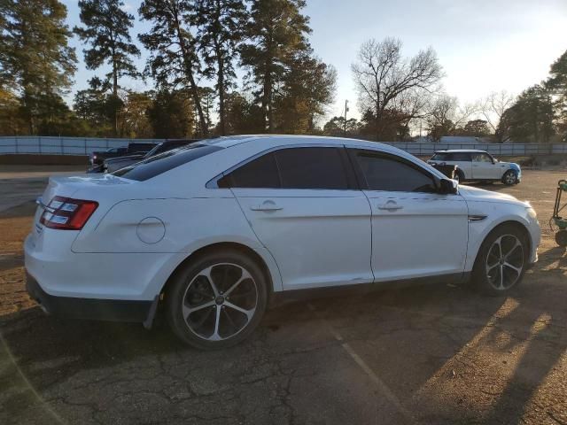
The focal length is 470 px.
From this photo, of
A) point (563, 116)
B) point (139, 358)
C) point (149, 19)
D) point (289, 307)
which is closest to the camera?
point (139, 358)

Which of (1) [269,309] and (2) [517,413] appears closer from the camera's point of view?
(2) [517,413]

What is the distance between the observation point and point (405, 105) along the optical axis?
60.8m

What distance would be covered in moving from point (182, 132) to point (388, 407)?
144 ft

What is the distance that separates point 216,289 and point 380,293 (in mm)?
2119

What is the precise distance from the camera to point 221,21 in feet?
124

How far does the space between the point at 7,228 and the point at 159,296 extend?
668cm

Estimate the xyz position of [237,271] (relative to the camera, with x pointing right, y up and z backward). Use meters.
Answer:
(-0.35, -0.45, -3.54)

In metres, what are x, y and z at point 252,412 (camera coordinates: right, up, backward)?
(-0.19, -1.19, -2.76)

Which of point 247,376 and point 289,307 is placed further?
point 289,307

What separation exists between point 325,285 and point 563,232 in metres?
5.37

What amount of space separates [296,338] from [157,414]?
1381 mm

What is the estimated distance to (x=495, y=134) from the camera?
261ft

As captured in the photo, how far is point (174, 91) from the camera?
41.0 meters

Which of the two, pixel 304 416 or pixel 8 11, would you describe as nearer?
pixel 304 416

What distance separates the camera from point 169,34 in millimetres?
39250

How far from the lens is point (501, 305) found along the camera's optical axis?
4.66m

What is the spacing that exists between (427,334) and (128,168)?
293cm

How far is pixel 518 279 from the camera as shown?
505cm

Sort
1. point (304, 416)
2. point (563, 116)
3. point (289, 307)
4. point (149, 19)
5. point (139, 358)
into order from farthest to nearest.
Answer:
point (563, 116) → point (149, 19) → point (289, 307) → point (139, 358) → point (304, 416)

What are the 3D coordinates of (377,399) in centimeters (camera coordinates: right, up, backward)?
(59, -118, -292)

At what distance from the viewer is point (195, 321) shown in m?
3.49

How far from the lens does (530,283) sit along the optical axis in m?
5.46
